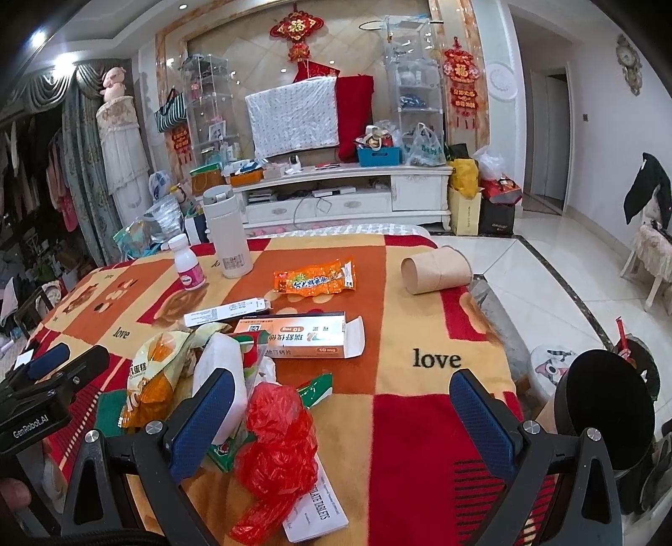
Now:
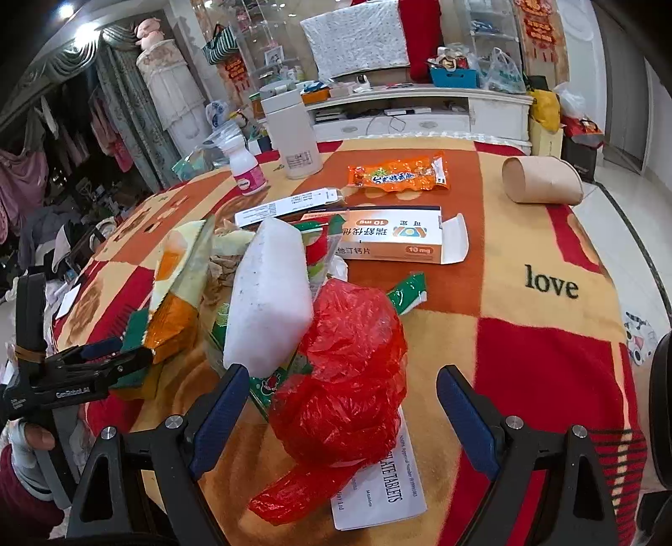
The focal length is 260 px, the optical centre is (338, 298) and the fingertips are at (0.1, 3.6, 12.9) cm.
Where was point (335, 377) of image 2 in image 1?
[271, 440]
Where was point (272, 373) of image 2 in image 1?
[224, 441]
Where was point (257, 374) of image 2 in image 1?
[214, 441]
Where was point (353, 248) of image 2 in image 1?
[278, 350]
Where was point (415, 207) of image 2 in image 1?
[325, 313]
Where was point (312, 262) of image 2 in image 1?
[247, 365]
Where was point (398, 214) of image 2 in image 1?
[311, 321]
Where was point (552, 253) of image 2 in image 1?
[439, 334]
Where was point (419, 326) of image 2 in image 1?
[330, 406]
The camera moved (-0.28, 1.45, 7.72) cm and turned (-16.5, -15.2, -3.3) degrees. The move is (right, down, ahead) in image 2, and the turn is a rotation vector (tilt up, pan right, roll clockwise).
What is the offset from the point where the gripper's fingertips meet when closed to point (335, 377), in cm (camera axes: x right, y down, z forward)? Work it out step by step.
Same point in image 1: (271, 440)
Lens distortion: too large to triangulate
Estimated depth: about 8.9 cm
Right of the camera = (x - centre x) * depth / focal length = (335 - 338) * 8.9 / 260 = -0.1 cm
Down from the camera = (y - centre y) * depth / focal length = (377 - 298) * 8.9 / 260 = 2.7 cm
From the fingertips = (right, down, depth) - fingertips = (-0.1, 2.7, 8.9) - (0.1, 3.6, 12.9) = (-0.2, -0.9, -4.0) cm
If I closed now, would that point be between the fingertips? no
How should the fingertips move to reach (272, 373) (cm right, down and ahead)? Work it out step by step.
Same point in image 1: (224, 441)
Lens distortion: too large to triangulate
Estimated depth: about 12.5 cm
Right of the camera: about -3.3 cm
Down from the camera: about 3.8 cm
From the fingertips = (right, down, depth) - fingertips = (-3.3, 3.8, 12.5) - (0.1, 3.6, 12.9) = (-3.4, 0.2, -0.4) cm
If I closed now, would that point be between the fingertips? maybe
